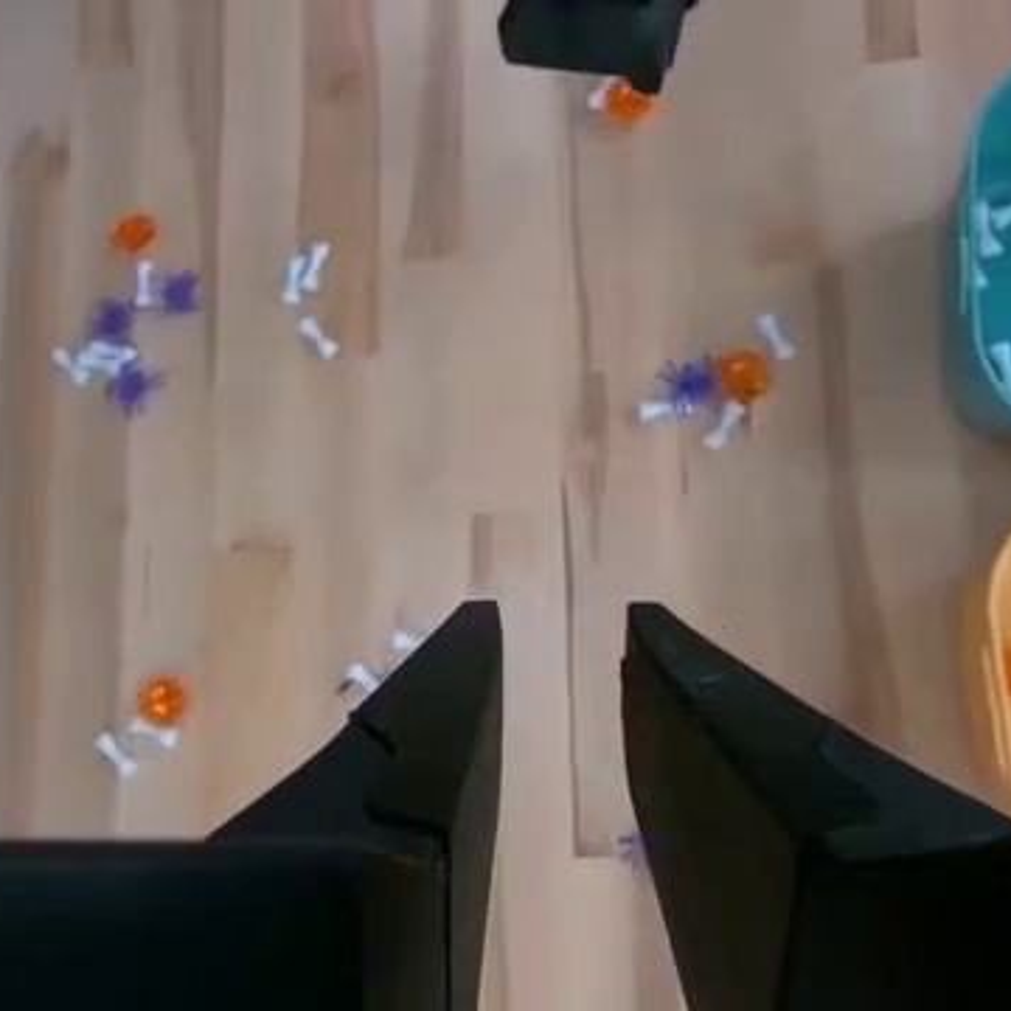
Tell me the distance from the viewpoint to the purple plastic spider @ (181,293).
0.474 meters
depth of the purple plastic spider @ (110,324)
0.479 meters
